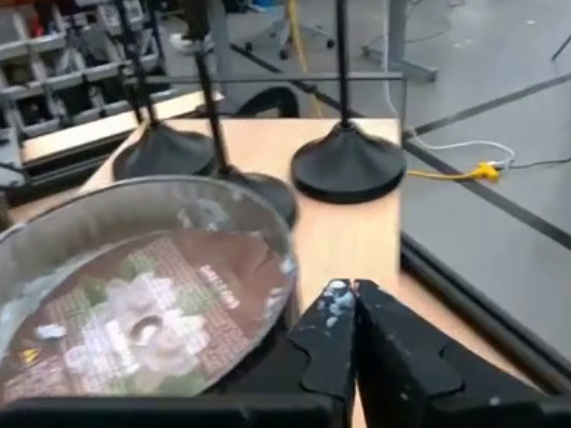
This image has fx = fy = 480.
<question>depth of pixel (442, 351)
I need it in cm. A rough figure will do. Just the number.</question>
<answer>7</answer>
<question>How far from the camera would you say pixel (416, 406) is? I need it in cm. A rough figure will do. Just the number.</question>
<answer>6</answer>
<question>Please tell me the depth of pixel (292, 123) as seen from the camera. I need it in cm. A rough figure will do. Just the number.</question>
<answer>34</answer>
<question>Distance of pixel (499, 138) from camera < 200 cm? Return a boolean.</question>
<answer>False</answer>
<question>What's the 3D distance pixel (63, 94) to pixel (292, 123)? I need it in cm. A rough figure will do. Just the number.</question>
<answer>221</answer>
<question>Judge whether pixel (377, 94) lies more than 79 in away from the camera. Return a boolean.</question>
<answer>True</answer>
